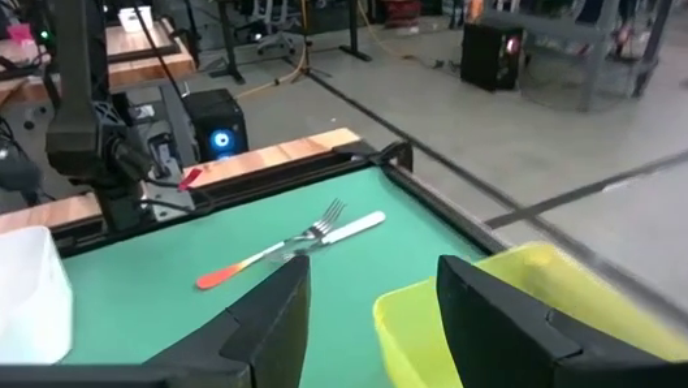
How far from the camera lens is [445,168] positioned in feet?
7.857

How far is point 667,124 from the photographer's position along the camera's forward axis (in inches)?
106.22

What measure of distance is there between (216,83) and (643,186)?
10.891ft

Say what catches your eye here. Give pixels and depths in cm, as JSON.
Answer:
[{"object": "red-orange fork", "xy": [224, 274], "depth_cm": 48.5}]

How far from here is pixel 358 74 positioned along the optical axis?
401.0 centimetres

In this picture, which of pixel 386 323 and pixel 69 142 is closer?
pixel 386 323

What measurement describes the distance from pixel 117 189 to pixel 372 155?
14.56 inches

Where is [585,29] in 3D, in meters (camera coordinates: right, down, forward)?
(1.574, -1.070, 2.768)

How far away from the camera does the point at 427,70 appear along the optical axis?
3.958 m

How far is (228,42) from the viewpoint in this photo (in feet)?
13.275

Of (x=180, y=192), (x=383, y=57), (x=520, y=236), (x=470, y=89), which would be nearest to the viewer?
(x=180, y=192)

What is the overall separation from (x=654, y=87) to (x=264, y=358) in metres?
4.065

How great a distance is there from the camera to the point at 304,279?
9.1 centimetres

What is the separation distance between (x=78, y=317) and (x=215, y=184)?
10.58 inches

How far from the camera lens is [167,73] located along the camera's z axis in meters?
1.367

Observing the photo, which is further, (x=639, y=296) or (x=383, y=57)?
(x=383, y=57)

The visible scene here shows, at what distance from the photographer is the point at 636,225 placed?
1850mm

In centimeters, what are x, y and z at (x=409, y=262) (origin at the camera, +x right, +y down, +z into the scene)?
(7.4, 7.8, 48.7)
